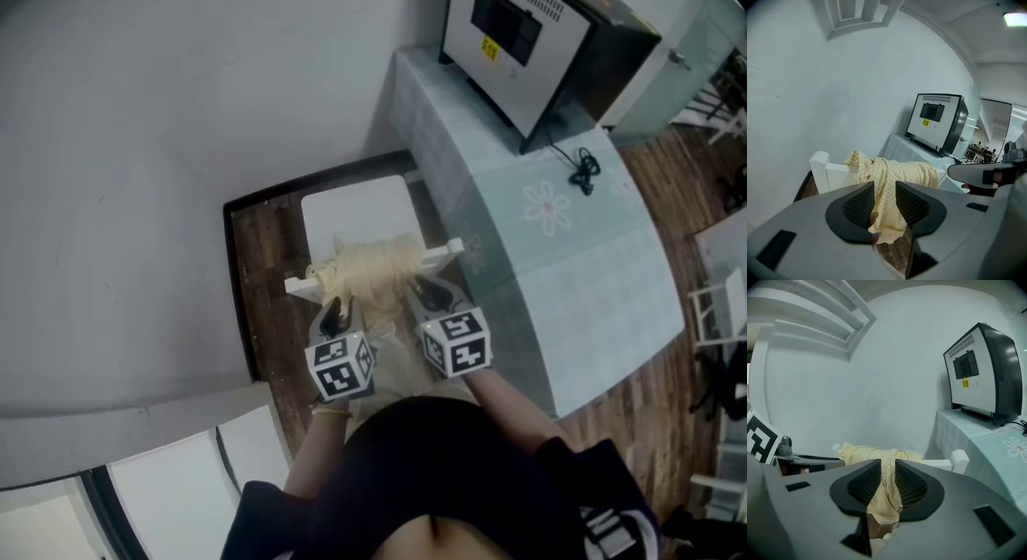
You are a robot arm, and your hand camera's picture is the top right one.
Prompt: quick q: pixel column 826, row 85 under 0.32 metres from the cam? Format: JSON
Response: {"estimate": false}

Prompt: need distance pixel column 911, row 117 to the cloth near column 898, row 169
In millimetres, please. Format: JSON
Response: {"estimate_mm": 750}

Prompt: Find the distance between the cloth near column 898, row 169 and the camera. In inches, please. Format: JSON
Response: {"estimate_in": 5.9}

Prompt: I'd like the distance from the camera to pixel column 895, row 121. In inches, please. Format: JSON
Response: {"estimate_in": 36.7}

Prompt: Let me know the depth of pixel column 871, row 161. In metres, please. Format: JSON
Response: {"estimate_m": 0.139}

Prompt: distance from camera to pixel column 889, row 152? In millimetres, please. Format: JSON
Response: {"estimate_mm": 885}

